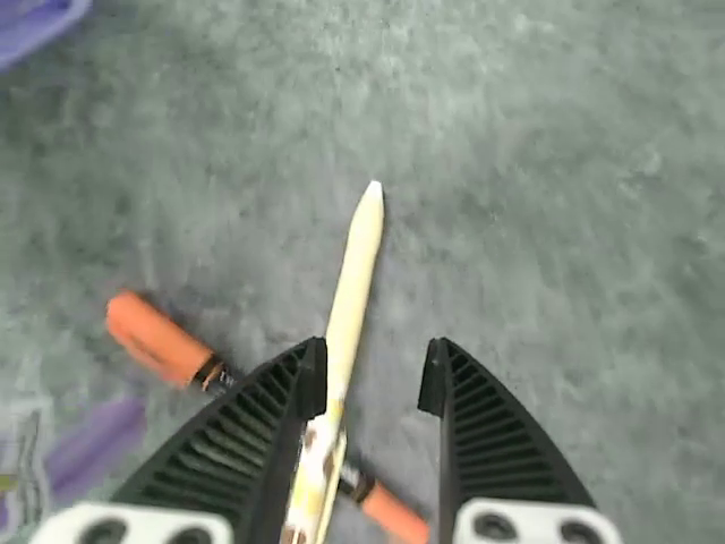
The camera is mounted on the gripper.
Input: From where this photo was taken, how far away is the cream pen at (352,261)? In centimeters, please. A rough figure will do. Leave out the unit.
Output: 17
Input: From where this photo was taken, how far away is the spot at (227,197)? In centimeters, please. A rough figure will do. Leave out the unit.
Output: 18
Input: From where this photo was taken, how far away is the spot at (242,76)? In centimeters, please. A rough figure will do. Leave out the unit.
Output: 18
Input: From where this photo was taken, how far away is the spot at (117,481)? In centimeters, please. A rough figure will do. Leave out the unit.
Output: 20
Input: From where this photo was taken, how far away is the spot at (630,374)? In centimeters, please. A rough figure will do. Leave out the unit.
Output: 17
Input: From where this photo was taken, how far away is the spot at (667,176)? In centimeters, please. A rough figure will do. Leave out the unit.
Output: 16
